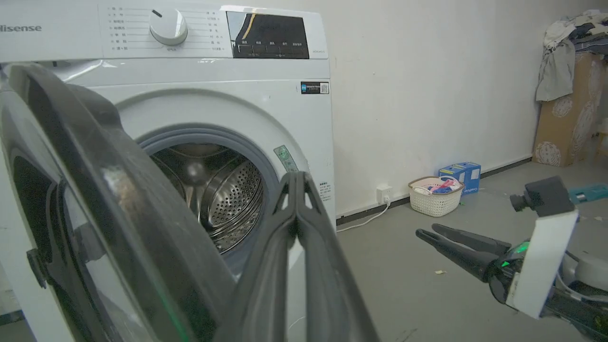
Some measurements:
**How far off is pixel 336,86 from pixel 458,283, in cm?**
95.6 centimetres

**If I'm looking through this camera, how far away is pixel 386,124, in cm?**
128.5 centimetres

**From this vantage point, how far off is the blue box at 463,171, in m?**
1.476 metres

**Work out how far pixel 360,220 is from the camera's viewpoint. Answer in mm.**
1316 millimetres

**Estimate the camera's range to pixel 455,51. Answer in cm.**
138.4 centimetres

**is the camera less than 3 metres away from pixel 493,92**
Yep

